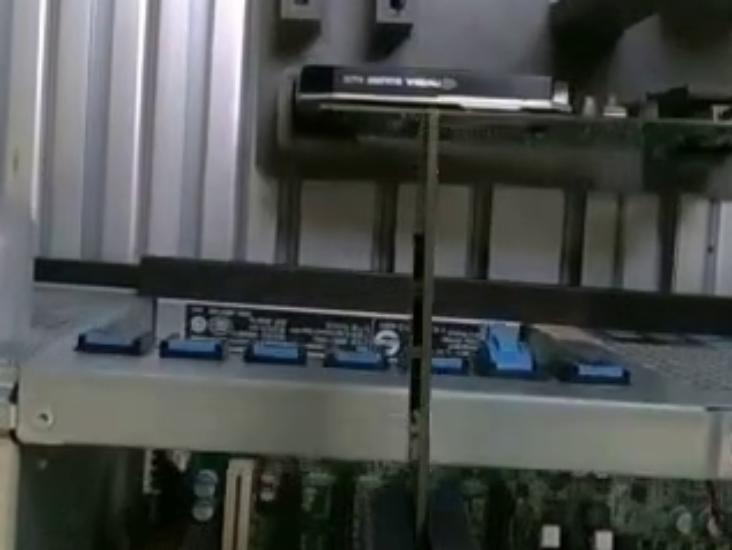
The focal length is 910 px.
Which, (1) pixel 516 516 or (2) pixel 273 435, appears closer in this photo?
(2) pixel 273 435

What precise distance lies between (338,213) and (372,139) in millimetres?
41

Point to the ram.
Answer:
[423, 317]

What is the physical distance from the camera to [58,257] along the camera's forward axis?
36.0 cm

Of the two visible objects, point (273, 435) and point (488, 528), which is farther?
point (488, 528)

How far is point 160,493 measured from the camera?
0.34m

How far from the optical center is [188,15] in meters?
0.36

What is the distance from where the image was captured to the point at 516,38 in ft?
1.20

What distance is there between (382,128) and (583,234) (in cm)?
10.9

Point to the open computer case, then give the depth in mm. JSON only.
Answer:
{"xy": [569, 387], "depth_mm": 222}

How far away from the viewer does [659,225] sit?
1.259 feet

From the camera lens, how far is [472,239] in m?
0.38

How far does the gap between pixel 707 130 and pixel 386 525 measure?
0.730 ft

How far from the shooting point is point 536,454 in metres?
0.21

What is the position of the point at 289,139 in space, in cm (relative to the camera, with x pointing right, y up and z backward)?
(-2.9, 5.1, -34.3)

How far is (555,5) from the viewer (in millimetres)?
362

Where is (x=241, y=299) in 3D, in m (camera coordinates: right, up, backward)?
(-0.049, -0.009, -0.357)
